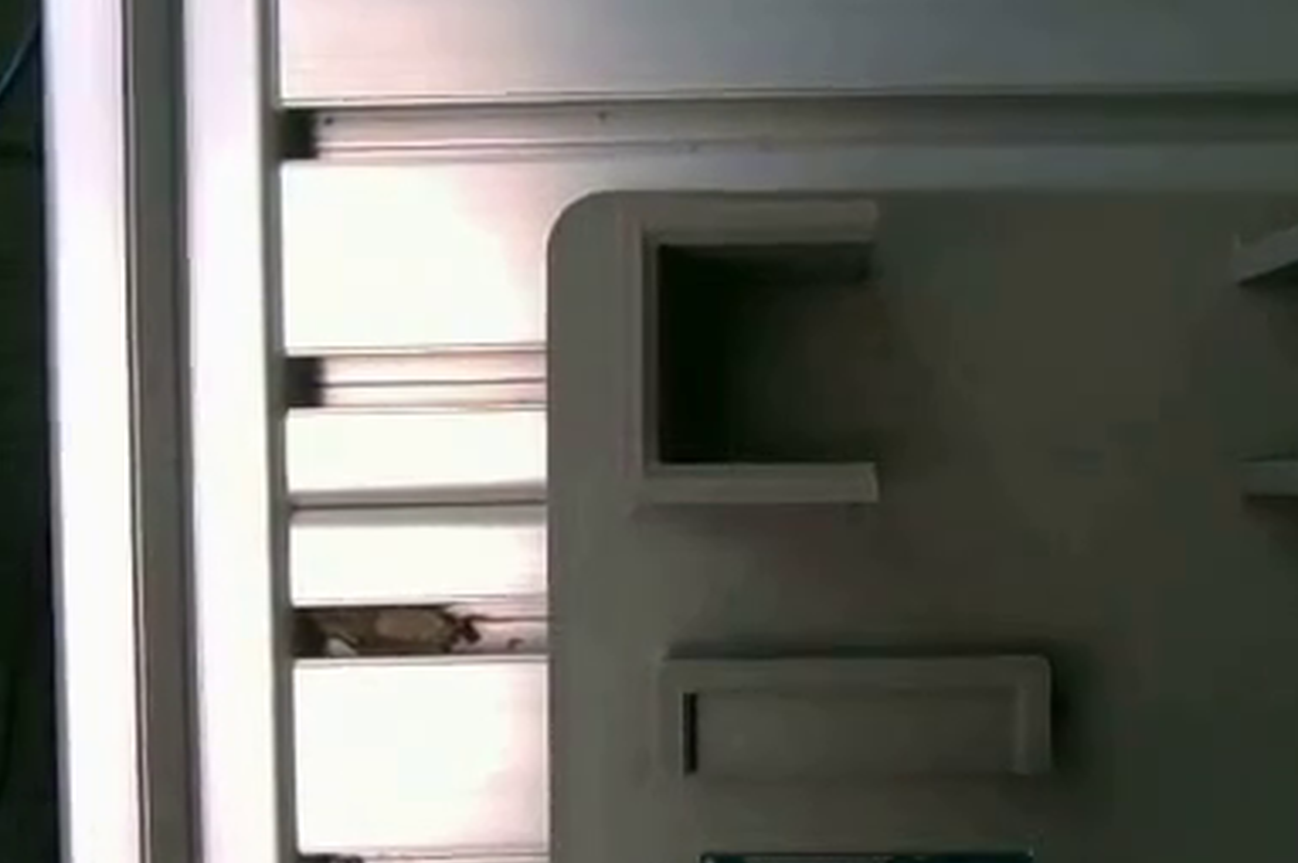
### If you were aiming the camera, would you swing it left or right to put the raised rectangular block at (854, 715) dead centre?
right

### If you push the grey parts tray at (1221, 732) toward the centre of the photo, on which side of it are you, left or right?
right

